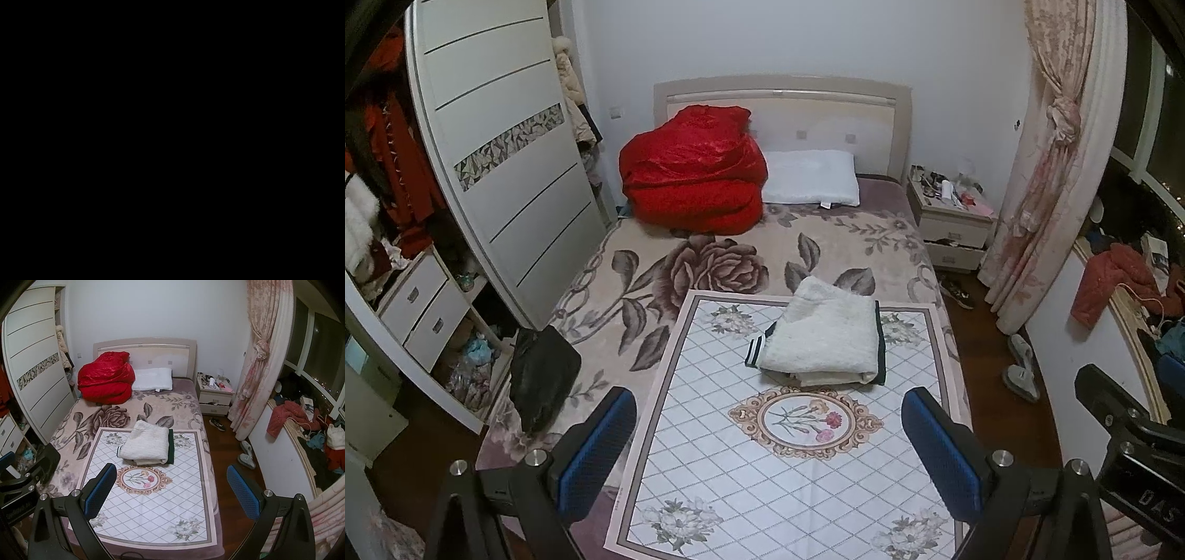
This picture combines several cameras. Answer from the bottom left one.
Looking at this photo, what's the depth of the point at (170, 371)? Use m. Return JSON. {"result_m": 1.821}
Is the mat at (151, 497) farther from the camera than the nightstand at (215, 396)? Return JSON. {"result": false}
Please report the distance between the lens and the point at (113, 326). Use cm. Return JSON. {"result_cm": 136.8}
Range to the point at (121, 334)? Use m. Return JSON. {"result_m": 1.474}
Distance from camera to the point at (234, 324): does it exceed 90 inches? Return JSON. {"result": false}
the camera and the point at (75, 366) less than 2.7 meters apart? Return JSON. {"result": true}
